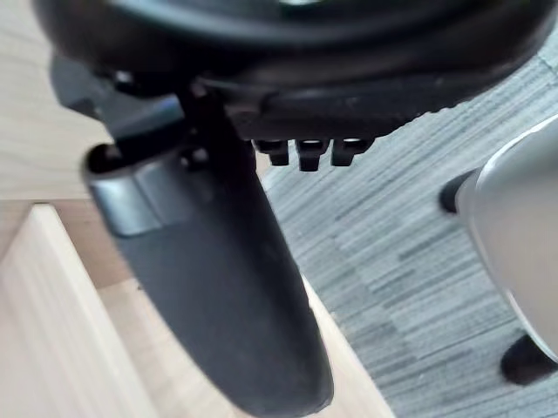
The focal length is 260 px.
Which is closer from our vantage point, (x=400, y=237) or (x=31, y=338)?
(x=31, y=338)

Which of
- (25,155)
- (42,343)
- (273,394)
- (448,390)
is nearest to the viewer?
(273,394)

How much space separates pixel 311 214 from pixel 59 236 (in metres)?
0.467

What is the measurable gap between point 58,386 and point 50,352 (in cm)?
3.9

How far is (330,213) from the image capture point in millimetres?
611

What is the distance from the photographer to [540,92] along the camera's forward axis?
1.443ft

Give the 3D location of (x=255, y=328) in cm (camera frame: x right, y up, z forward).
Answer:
(-0.6, -2.4, 5.3)

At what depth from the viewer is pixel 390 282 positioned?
1.858 feet

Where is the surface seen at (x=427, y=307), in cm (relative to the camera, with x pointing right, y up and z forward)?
(29.5, -20.1, 54.0)

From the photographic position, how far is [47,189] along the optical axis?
0.866ft

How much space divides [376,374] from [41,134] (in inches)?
28.04

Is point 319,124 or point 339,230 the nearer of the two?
point 319,124

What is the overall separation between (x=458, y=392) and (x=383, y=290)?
0.244 metres

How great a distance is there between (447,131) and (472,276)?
0.924 ft

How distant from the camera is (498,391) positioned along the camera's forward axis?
497 mm

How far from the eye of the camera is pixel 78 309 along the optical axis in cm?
26.2

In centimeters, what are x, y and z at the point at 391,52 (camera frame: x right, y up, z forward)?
(1.7, 2.5, 4.2)

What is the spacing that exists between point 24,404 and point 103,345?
201 mm

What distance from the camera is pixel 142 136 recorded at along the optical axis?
1.76 inches

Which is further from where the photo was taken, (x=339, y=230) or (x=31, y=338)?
(x=339, y=230)

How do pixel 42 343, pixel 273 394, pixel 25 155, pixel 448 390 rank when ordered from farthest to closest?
1. pixel 448 390
2. pixel 42 343
3. pixel 25 155
4. pixel 273 394

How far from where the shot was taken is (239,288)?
0.160 ft

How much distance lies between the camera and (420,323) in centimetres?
54.7
